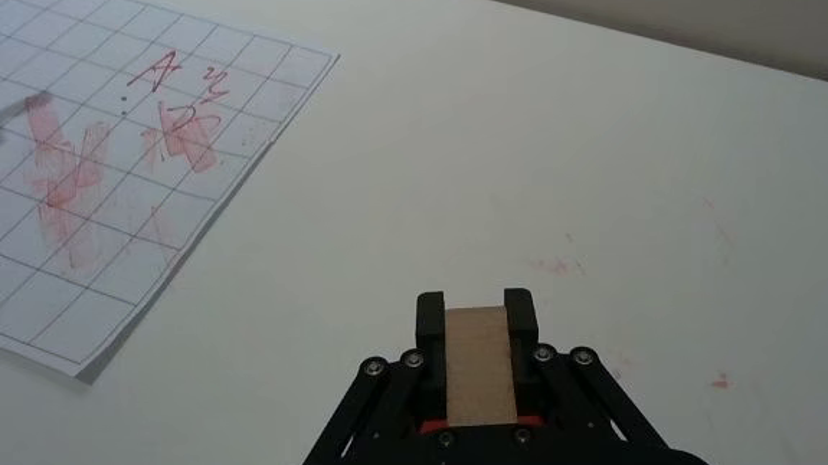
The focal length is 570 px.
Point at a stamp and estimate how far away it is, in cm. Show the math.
Position in the image: (478, 364)
Edge pixels: (446, 367), (511, 364)
Size in the image = sqrt((511 - 446)^2 + (367 - 364)^2) = 65 px
True size ≈ 1.7 cm
Distance from the camera = focal length * true size / size in the image = 570 * 1.7 / 65 = 14.9 cm
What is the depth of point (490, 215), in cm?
27.6
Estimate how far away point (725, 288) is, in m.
0.262
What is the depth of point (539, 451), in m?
0.105
